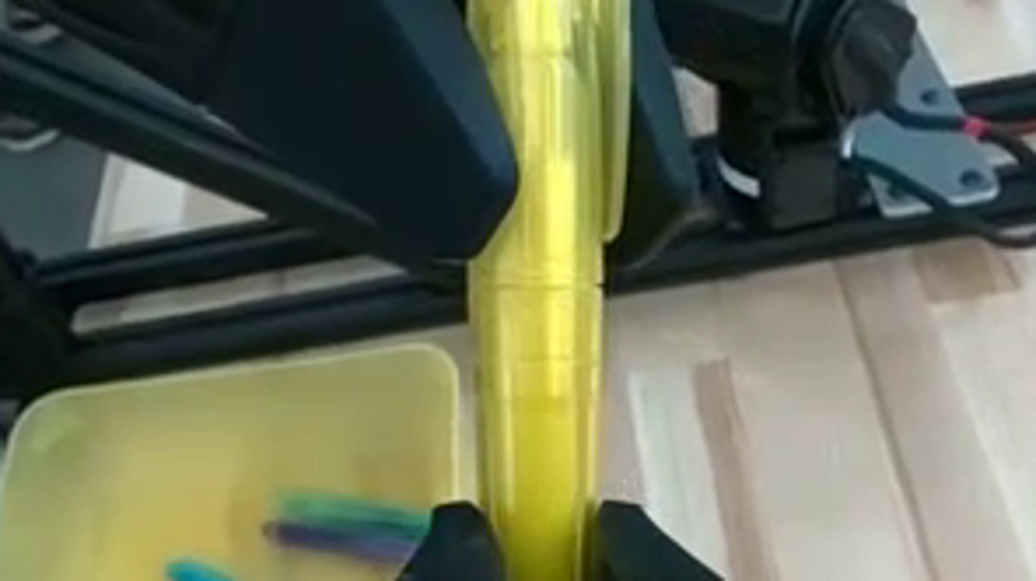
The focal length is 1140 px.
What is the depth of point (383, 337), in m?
0.54
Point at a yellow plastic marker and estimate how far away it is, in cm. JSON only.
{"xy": [540, 313], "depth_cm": 9.8}
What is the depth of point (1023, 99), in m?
0.52
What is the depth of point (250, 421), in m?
0.49
